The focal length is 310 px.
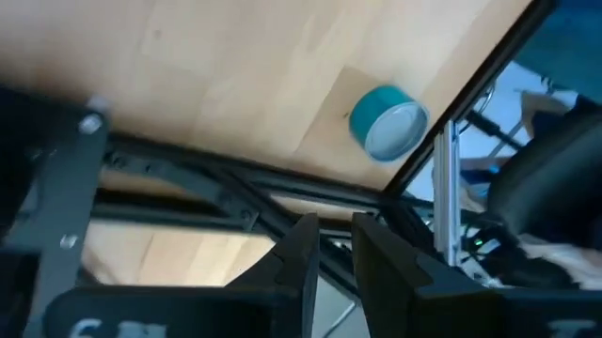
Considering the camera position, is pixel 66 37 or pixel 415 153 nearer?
pixel 66 37

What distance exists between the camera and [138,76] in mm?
198

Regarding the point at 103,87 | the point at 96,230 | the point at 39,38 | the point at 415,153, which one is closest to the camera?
the point at 39,38

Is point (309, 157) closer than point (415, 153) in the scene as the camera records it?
Yes

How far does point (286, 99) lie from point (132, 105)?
112 mm

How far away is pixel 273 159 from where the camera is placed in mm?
281

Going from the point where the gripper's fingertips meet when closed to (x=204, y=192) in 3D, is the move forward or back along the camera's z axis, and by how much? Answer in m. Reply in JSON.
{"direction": "forward", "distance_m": 0.120}

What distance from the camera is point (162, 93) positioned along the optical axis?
0.210 m

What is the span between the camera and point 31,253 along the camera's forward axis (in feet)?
0.654

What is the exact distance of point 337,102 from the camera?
0.875ft

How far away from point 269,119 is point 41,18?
0.493 ft

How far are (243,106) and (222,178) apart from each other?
0.059m

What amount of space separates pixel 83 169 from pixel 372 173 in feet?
0.871

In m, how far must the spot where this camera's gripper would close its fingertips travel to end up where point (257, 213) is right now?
0.126

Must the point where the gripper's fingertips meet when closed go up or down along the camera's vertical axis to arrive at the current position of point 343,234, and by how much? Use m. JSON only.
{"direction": "down", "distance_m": 0.054}

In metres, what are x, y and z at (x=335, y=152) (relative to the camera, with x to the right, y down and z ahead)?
(0.031, -0.020, 0.303)

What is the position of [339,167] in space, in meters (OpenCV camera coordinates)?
(0.037, -0.005, 0.319)

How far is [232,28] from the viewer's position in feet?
0.656

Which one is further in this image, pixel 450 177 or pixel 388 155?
pixel 450 177

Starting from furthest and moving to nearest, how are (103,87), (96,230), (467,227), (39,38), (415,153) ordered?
(467,227), (415,153), (96,230), (103,87), (39,38)

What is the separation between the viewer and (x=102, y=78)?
191 mm

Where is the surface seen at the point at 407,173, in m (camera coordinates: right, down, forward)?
(0.123, 0.001, 0.360)

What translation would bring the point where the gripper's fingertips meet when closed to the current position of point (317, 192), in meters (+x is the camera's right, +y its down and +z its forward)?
(0.004, 0.001, 0.194)

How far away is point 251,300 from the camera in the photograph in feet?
0.114

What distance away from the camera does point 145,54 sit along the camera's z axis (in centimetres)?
19.2

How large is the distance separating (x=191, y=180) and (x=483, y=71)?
11.61 inches

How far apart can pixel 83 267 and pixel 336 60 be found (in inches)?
11.48
